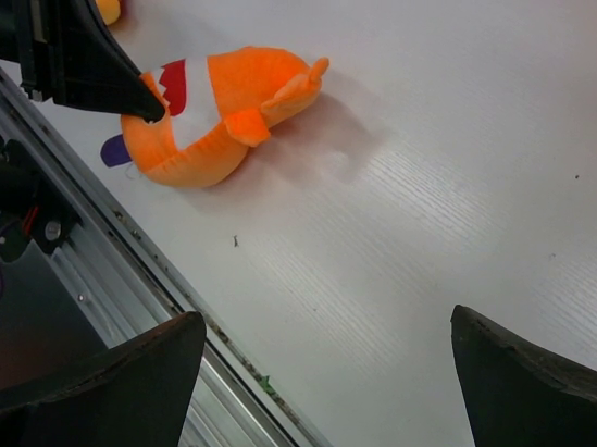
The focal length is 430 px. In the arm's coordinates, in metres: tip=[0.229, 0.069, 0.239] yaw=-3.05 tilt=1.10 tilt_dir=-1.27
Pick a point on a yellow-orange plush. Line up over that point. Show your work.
Yellow-orange plush: at (224, 100)
Where the gripper would land: (439, 333)
Offset right in the picture ~ -0.157 m
Offset up in the picture ~ 0.197 m
Picture right, in the arm's axes = (cos(yaw), sin(yaw)) = (cos(-3.05), sin(-3.05)) = (-0.996, -0.091)
Picture up, in the arm's axes = (-sin(yaw), cos(yaw)) = (0.091, -0.996)
Move = offset right * picture right + offset up * picture up = -0.157 * (-0.996, -0.091) + 0.197 * (0.091, -0.996) = (0.174, -0.182) m
Goal = tip + move = (0.229, 0.069) + (0.174, -0.182) = (0.403, -0.113) m
Distance to move = sqrt(0.174**2 + (-0.182)**2) = 0.252 m
Lined up to begin with (within 0.02 m)? 0.252 >= 0.02, so no
